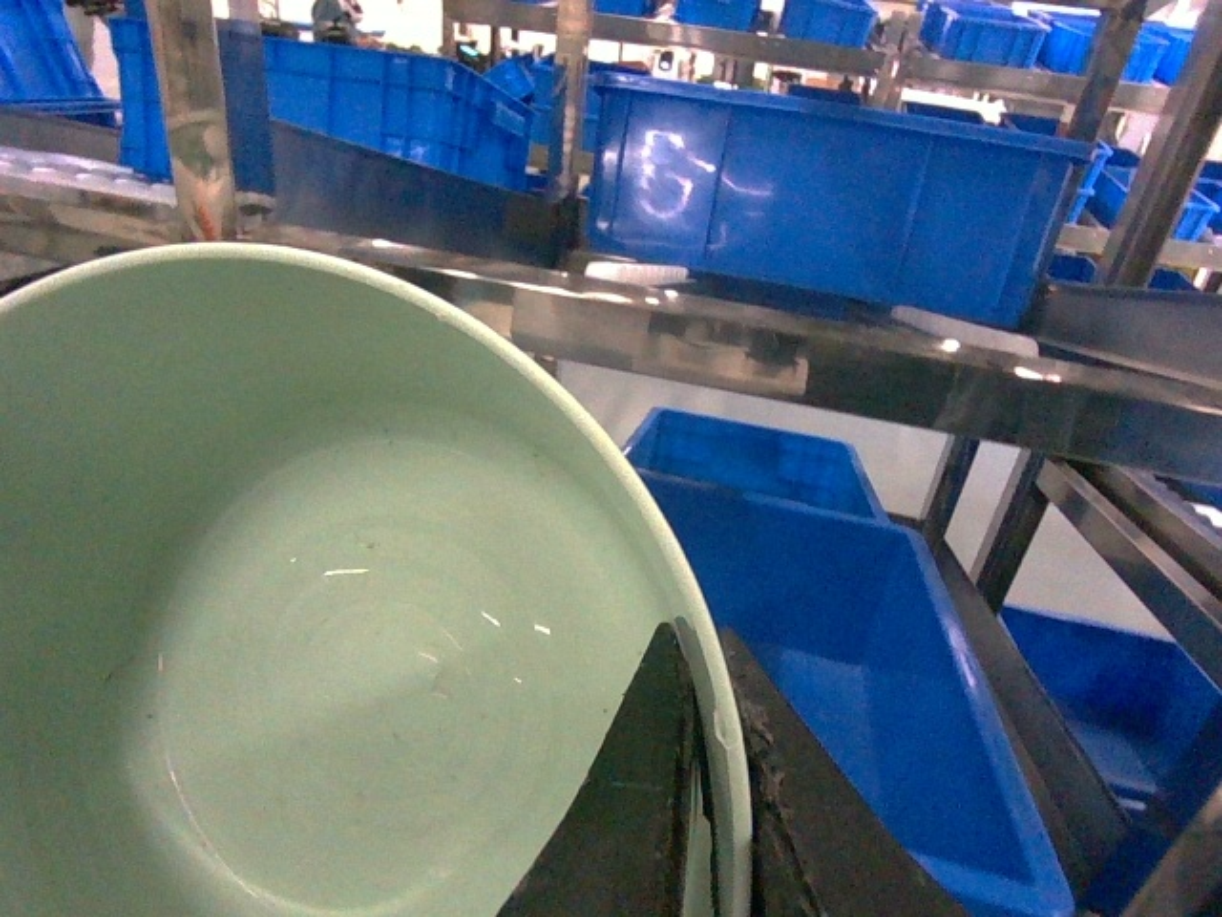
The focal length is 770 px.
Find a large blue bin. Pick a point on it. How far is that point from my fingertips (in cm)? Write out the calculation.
Where the fingertips would meet: at (696, 651), depth ≈ 10.1 cm
Large blue bin: at (707, 176), depth ≈ 76.4 cm
Forward = object depth − fingertip depth = 76.4 − 10.1 = 66.3 cm
Right of the fingertips ≈ 7.0 cm
Down from the fingertips ≈ -32.4 cm
Straight-line distance = √(forward² + right² + down²) = √(66.3² + 7.0² + (-32.4)²) = 74.1 cm
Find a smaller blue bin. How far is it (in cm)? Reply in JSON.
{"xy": [816, 472], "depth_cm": 127.7}
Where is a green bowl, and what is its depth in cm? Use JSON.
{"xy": [340, 583], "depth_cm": 12.2}
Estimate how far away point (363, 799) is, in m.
0.12
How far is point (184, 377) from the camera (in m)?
0.10
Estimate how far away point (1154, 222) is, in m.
0.89
